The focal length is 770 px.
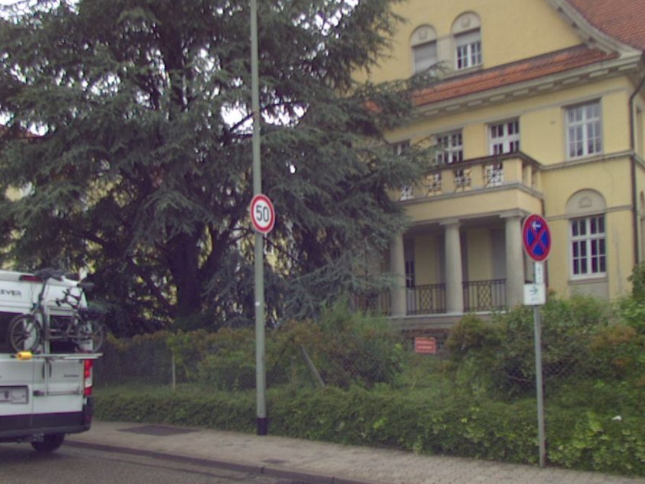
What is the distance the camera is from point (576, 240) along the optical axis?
2360cm

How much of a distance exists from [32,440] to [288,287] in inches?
339

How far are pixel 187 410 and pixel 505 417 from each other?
220 inches

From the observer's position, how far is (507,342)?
1036 centimetres

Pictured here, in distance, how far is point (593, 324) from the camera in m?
11.3

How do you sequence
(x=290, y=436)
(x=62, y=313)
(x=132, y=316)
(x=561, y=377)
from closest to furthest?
1. (x=62, y=313)
2. (x=132, y=316)
3. (x=561, y=377)
4. (x=290, y=436)

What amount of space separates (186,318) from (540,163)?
11301 millimetres

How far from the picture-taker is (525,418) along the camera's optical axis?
988 cm

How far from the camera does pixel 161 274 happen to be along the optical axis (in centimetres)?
2226

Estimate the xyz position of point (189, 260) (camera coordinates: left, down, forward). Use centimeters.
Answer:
(346, 44, 1974)

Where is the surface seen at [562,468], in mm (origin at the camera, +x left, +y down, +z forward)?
(-2865, 2652, 9410)

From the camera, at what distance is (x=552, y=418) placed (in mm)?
9737

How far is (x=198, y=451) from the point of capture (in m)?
10.4

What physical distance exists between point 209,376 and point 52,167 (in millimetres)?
5715

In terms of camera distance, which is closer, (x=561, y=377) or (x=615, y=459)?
(x=615, y=459)

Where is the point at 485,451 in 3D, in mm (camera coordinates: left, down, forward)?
(-2072, 2623, 9995)

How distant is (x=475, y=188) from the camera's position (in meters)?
22.7

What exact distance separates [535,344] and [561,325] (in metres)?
0.53

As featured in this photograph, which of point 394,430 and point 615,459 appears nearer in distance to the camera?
point 615,459

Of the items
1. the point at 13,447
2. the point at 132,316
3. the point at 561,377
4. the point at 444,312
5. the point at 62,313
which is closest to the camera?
the point at 13,447

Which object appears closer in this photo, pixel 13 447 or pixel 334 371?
pixel 13 447

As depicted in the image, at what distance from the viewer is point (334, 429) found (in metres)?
11.2

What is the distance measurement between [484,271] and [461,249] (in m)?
1.98
